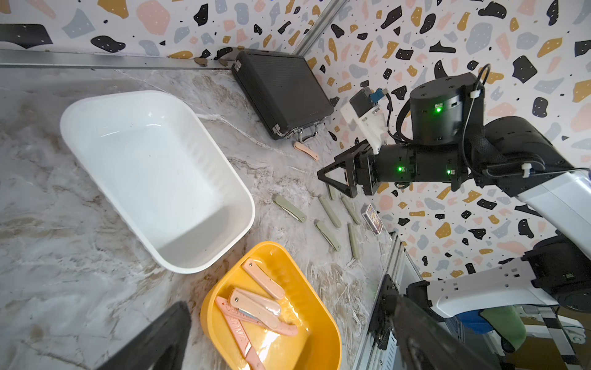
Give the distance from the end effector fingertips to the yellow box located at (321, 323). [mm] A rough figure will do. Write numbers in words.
three hundred forty-one millimetres
